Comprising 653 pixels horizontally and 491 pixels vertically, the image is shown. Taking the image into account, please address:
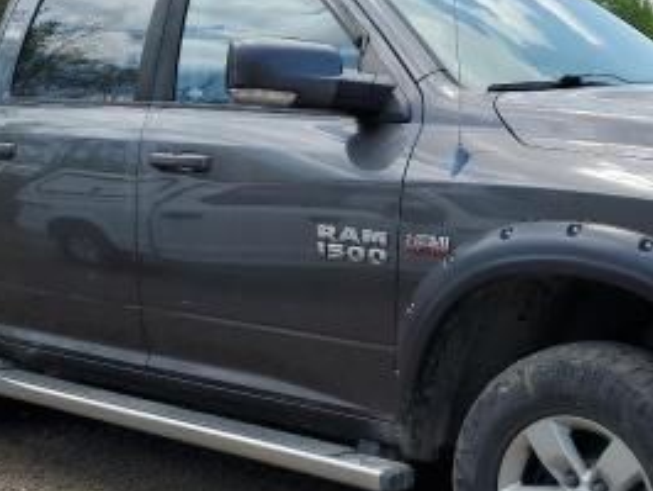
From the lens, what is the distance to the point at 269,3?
14.1ft

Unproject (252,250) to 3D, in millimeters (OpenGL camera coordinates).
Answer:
(-222, -18, -3997)

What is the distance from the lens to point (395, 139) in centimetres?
368

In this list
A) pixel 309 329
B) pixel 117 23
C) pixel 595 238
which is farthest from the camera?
pixel 117 23

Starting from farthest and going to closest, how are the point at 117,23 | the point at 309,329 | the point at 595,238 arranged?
the point at 117,23, the point at 309,329, the point at 595,238

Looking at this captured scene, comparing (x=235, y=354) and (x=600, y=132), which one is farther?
(x=235, y=354)

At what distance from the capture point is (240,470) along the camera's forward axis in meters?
5.09

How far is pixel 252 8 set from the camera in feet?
14.3

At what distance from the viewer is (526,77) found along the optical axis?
387cm

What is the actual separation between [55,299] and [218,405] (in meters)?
0.86

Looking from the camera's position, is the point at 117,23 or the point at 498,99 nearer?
the point at 498,99

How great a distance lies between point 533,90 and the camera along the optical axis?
12.4 feet

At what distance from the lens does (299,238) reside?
152 inches

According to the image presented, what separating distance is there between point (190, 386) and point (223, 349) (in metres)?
0.23

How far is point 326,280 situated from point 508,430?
0.76 m

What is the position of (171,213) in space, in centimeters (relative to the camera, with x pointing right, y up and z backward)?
(-49, 10, -426)

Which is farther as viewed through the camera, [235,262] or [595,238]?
[235,262]

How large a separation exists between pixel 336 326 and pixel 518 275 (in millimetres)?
685

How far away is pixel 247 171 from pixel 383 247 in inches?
23.3

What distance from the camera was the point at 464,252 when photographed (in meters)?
3.42

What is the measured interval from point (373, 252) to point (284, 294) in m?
0.39

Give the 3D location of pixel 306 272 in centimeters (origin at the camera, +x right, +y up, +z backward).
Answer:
(-6, -8, -385)

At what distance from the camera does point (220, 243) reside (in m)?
4.10
